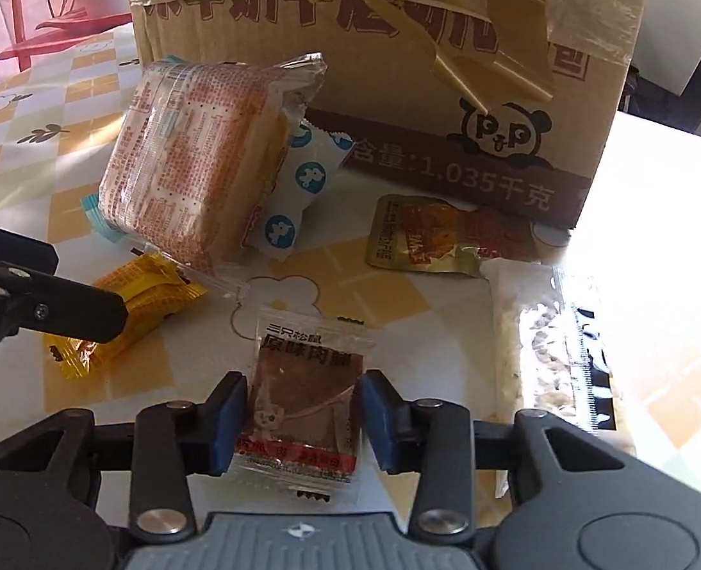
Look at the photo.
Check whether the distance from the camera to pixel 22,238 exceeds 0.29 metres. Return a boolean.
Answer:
false
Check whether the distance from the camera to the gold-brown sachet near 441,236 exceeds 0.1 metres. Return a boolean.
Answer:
true
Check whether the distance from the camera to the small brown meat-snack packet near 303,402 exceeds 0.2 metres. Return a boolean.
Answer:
false
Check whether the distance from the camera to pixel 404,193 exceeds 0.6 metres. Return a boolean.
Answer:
false
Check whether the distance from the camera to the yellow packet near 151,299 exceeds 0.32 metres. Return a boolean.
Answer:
false
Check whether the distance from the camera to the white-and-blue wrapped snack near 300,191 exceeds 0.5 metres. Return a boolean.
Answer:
false
